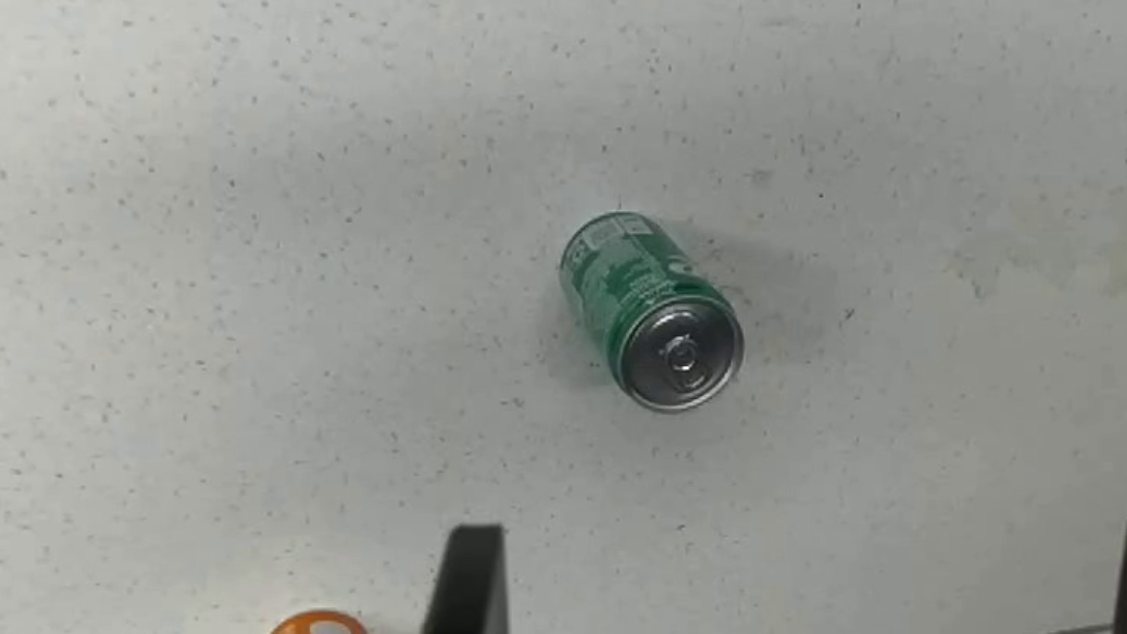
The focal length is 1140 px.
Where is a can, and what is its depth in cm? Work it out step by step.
Pixel: (650, 307)
Edges: (600, 353), (696, 270)
Span in the image = √((696 − 600)² + (353 − 270)²) = 127 px
True span ≈ 5.2 cm
Distance from the camera = focal length × true span / span in the image = 1140 × 5.2 / 127 = 46.7 cm
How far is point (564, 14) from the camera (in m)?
0.489
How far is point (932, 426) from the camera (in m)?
0.659
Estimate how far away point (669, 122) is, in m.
0.526
